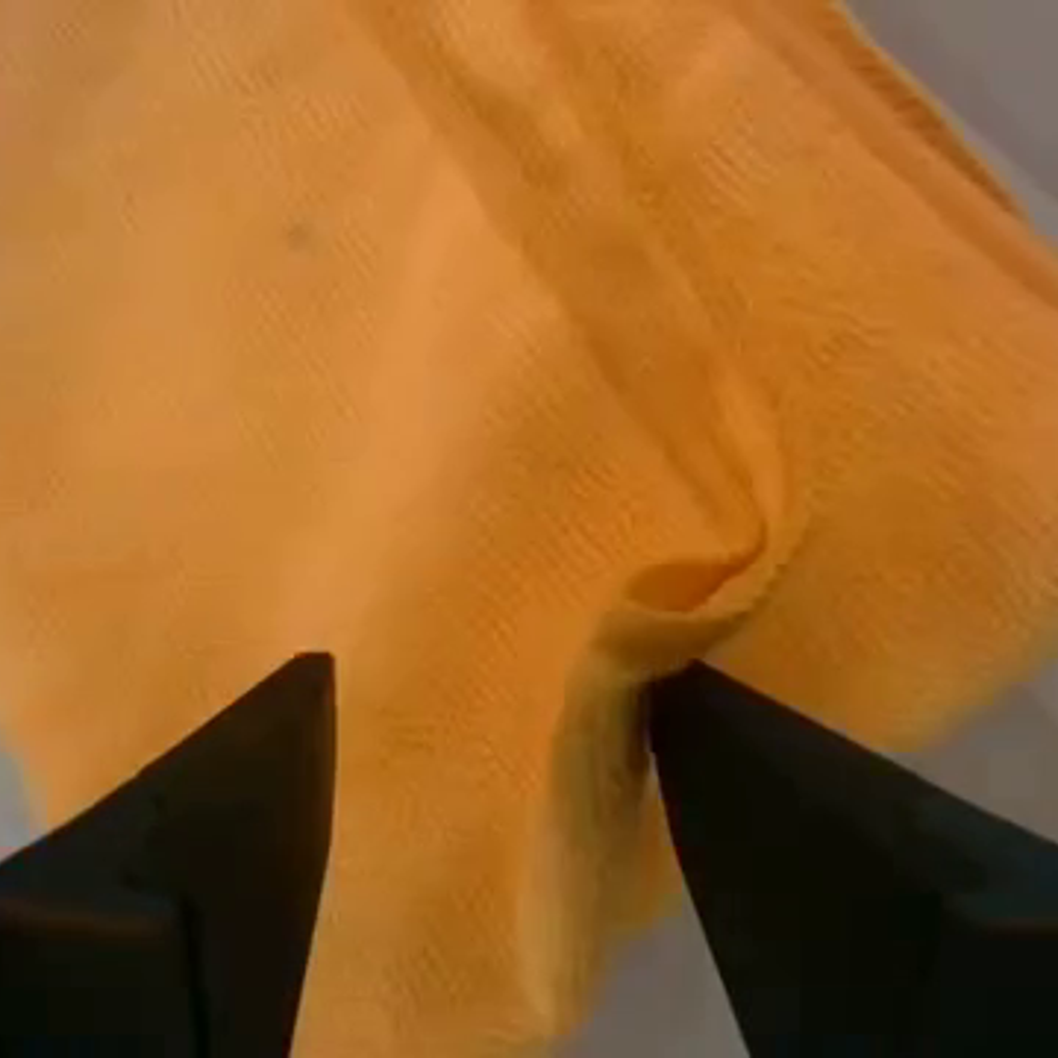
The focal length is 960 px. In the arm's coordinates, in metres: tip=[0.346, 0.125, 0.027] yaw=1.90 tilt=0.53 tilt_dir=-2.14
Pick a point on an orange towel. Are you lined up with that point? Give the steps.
Orange towel: pixel (498, 348)
Spot straight below the gripper: (556, 674)
Error right in the picture ≈ -0.009 m
Error up in the picture ≈ 0.045 m
Picture right, in the arm's axes = (cos(yaw), sin(yaw)) = (cos(1.90), sin(1.90)) = (-0.323, 0.946)
Picture up, in the arm's axes = (-sin(yaw), cos(yaw)) = (-0.946, -0.323)
Move = error right * picture right + error up * picture up = -0.009 * (-0.323, 0.946) + 0.045 * (-0.946, -0.323) = (-0.040, -0.023) m
Target = tip + move = (0.346, 0.125) + (-0.040, -0.023) = (0.306, 0.102) m
Distance to move = sqrt((-0.040)^2 + (-0.023)^2) = 0.046 m
Lined up (within 0.02 m)? 0.046 >= 0.02, so no
